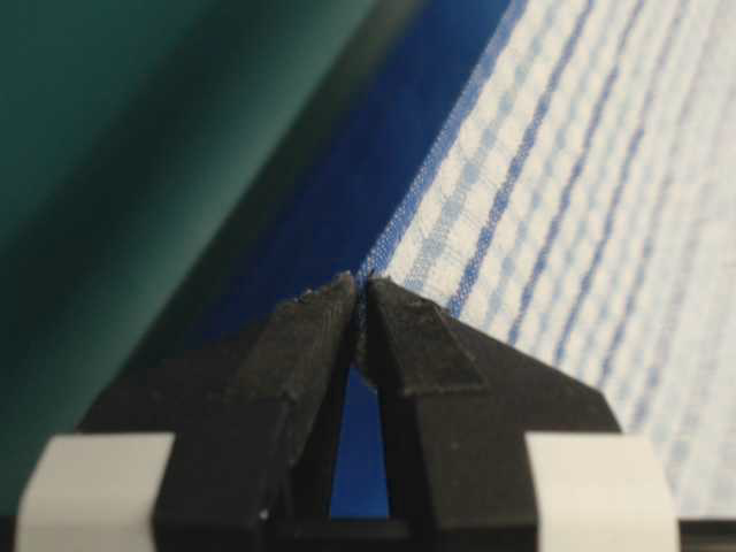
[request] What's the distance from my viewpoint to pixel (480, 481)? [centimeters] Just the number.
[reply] 7.4
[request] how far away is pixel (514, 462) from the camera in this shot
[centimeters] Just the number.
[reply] 7.7
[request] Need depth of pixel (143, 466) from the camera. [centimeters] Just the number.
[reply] 7.7
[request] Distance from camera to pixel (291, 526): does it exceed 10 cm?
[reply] Nope.
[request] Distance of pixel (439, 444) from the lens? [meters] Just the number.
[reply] 0.081
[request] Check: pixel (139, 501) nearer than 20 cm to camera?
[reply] Yep.
